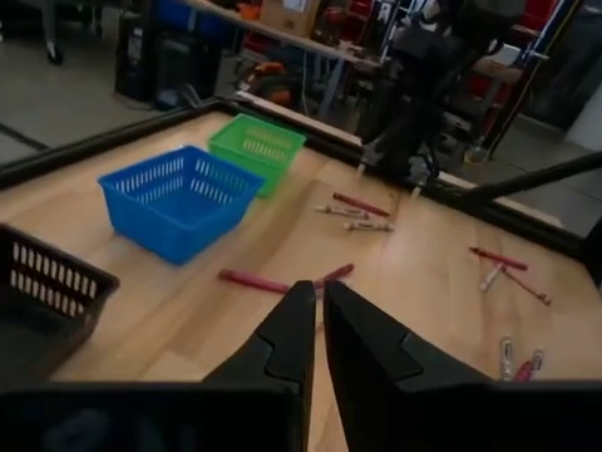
1. What's the range from the camera to pixel (149, 185)?
a: 71 cm b: 45 cm c: 18 cm d: 29 cm
b
2. What's the range from the camera to pixel (267, 88)?
a: 246 cm b: 119 cm c: 509 cm
a
3. What's the range from the camera to pixel (384, 104)?
a: 19 cm b: 51 cm c: 31 cm
b
4. What's the range from the camera to pixel (206, 93)?
a: 64 cm b: 139 cm c: 303 cm d: 29 cm
c
5. What's the range from the camera to pixel (302, 83)?
a: 284 cm b: 134 cm
a
6. What's the range from the camera to pixel (38, 121)?
a: 229 cm b: 118 cm
a
